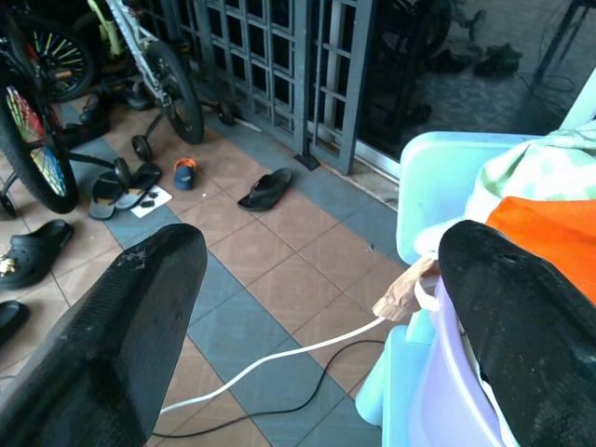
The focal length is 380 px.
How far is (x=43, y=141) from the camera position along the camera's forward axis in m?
1.122

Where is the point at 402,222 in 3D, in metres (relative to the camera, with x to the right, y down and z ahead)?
(0.123, 0.000, 0.474)

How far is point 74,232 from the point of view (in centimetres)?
117.4

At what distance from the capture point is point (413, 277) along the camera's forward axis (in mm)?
408

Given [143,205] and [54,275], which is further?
[143,205]

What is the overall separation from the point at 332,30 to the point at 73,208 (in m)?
0.968

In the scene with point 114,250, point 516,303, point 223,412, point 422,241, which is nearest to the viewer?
point 516,303

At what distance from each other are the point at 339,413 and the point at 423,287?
0.599 meters

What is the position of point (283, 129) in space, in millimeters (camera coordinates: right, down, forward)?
(-77, -347, 1428)

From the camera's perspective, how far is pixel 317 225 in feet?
3.942

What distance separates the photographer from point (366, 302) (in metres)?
1.022

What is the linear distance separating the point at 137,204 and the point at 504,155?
3.916 ft

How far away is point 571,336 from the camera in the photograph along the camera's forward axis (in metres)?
0.058

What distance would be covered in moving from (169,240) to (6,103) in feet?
3.880

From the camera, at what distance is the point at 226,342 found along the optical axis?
0.946 metres

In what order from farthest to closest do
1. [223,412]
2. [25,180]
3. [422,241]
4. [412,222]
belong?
[25,180] → [223,412] → [412,222] → [422,241]

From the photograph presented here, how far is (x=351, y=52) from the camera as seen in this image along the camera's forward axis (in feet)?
3.580

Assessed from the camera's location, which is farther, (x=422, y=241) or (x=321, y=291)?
(x=321, y=291)

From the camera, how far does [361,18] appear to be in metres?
1.009

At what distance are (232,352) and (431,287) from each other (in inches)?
27.18

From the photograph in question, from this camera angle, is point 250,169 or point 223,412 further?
point 250,169

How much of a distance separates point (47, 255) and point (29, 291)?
10.4cm

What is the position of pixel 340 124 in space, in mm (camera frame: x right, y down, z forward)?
(127, -344, 1334)
